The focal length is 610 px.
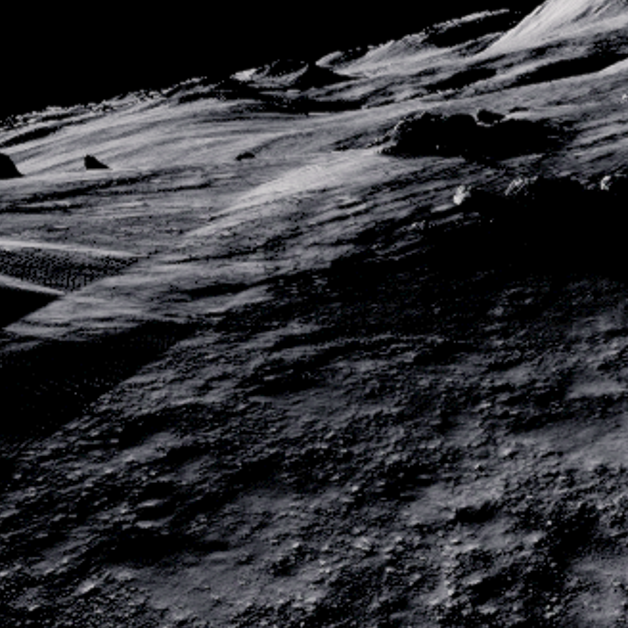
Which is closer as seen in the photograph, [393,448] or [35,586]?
[35,586]

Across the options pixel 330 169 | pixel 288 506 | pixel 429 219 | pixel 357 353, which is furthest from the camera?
pixel 330 169

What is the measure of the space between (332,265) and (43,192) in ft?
59.6

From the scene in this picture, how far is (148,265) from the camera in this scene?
691 inches

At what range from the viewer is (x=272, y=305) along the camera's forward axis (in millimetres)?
14287

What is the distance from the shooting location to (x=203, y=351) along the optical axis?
40.0 ft

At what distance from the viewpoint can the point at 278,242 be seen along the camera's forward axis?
18.5 meters

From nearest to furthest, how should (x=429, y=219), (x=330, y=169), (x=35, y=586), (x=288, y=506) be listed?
1. (x=35, y=586)
2. (x=288, y=506)
3. (x=429, y=219)
4. (x=330, y=169)

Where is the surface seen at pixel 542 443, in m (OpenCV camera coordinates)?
(3.30, 1.90, 8.78)

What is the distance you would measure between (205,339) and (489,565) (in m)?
7.81

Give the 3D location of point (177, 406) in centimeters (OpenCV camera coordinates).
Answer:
(-228, 156, 999)

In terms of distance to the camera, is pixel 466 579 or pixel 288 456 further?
pixel 288 456

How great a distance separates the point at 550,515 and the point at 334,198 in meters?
15.1

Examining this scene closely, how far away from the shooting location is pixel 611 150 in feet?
63.9

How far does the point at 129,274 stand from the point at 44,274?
2.13 metres

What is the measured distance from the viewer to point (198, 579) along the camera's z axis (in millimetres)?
6458

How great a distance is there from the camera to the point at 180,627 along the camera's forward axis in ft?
19.1

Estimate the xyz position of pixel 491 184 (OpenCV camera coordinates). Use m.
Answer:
(5.17, -3.64, 19.08)

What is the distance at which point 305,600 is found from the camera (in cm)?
619

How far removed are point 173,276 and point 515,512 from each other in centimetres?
1137

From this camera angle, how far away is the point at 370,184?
21353mm

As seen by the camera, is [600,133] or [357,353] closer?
[357,353]

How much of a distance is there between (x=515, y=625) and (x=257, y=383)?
238 inches
